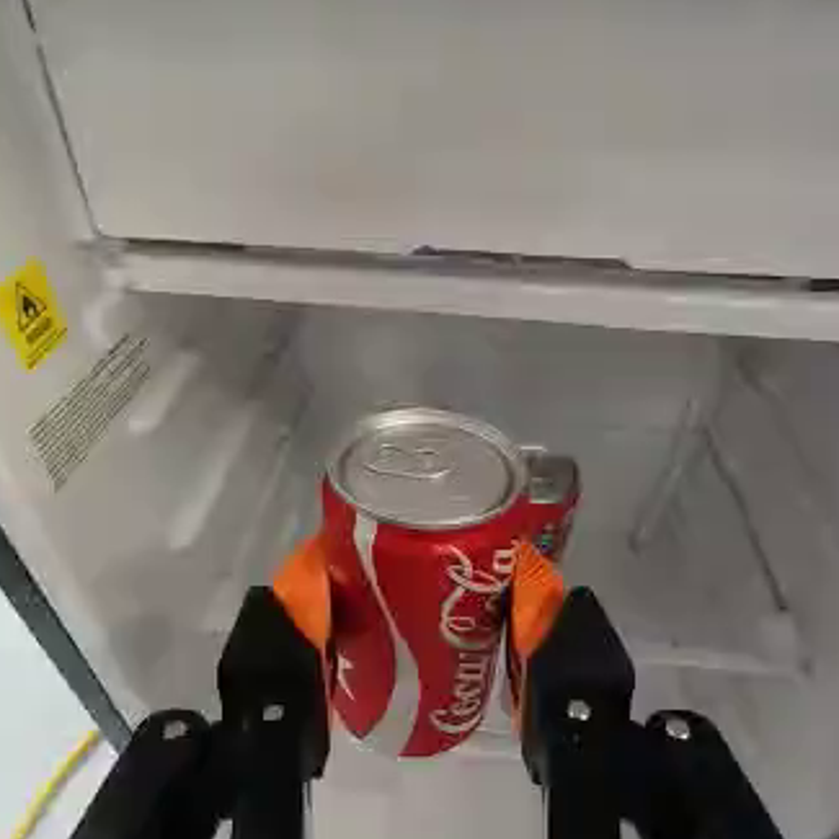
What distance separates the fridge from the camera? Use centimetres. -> 20.9
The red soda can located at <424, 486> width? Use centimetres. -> 4.9
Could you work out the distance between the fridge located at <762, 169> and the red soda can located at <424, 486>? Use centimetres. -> 16.3
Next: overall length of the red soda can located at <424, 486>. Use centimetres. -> 11.3
